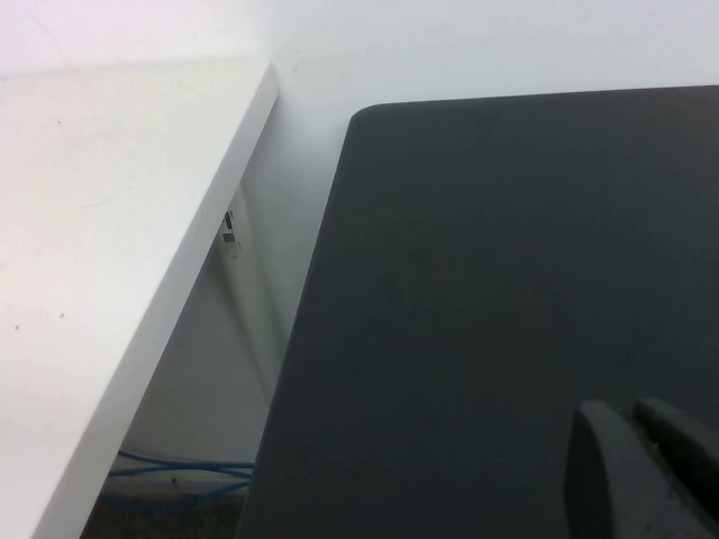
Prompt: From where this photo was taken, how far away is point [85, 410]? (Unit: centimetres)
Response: 31 centimetres

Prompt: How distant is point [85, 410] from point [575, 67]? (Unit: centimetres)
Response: 45 centimetres

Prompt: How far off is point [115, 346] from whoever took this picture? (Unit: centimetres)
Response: 34 centimetres

